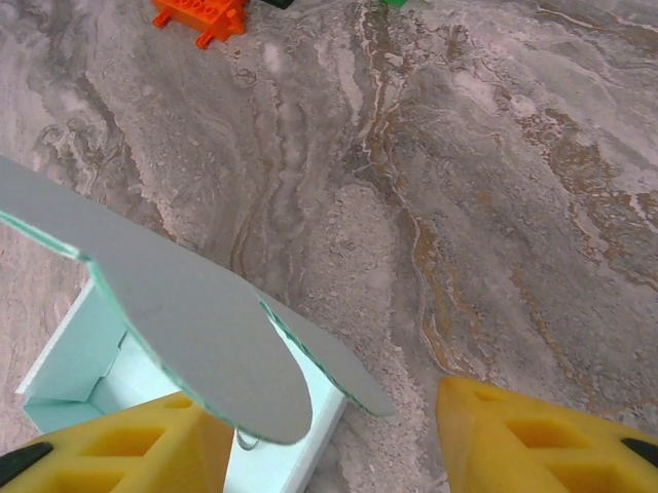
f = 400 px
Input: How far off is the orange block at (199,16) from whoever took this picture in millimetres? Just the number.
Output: 326
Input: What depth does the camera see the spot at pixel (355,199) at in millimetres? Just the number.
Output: 248
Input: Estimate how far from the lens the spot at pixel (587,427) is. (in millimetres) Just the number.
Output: 67
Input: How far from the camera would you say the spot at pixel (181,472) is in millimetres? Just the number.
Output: 65
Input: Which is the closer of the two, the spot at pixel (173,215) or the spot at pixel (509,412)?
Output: spot at pixel (509,412)
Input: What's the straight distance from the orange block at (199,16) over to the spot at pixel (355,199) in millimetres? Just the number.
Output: 216
